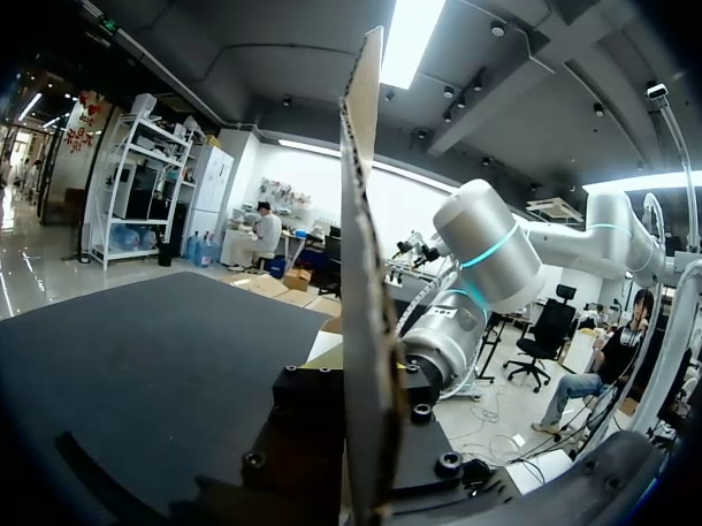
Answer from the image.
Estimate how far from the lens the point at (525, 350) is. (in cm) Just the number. 205.8
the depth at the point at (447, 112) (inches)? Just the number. 118.6
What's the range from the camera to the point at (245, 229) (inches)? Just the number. 149.4
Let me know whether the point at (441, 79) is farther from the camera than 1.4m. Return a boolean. true
